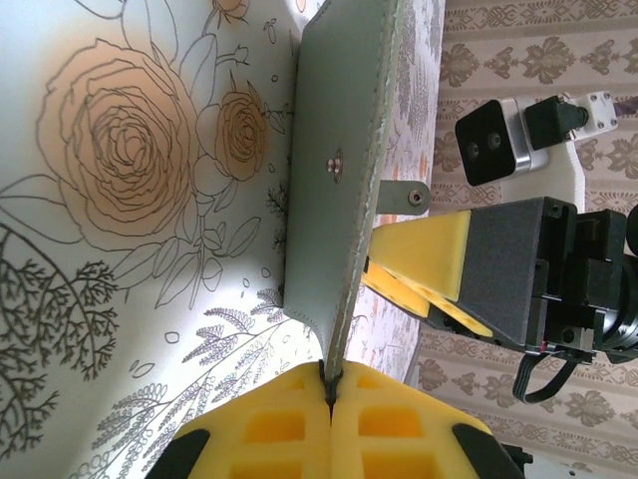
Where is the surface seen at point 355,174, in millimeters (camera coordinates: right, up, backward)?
(7, 15, -86)

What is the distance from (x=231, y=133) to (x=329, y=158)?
30mm

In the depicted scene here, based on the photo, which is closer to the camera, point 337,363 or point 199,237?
point 337,363

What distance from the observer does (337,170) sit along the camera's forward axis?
0.098 metres

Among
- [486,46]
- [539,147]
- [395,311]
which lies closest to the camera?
[539,147]

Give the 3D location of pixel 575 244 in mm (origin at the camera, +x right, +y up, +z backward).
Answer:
(109, -2, -166)

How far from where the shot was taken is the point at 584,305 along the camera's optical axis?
0.155 metres

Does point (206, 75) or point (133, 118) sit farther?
point (206, 75)

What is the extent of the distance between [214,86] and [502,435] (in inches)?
32.48

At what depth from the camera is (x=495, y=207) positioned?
0.491ft

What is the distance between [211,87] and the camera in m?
0.101

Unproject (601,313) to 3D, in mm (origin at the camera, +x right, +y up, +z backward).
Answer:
(116, -31, -160)

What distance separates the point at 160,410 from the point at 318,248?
0.058 meters

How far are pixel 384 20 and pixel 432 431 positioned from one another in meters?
0.077

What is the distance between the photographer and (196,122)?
3.83 inches

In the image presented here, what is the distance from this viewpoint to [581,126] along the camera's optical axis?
0.685ft

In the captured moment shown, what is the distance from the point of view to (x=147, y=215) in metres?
0.085

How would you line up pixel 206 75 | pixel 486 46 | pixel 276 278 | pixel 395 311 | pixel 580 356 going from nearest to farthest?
pixel 206 75 → pixel 276 278 → pixel 580 356 → pixel 395 311 → pixel 486 46

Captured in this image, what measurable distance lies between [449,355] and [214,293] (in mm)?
699

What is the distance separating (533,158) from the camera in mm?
199

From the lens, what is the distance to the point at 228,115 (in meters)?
0.110

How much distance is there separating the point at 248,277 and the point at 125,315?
50 mm

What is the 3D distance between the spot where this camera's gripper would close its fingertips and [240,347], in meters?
0.045

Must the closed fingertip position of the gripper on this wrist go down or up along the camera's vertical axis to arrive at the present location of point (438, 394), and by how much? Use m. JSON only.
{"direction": "down", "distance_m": 0.265}

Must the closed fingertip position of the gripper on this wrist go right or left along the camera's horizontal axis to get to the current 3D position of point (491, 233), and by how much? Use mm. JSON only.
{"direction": "right", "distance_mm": 63}

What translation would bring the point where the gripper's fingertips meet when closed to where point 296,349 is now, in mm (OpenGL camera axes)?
(-13, -14, -79)

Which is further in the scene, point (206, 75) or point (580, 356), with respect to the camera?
point (580, 356)
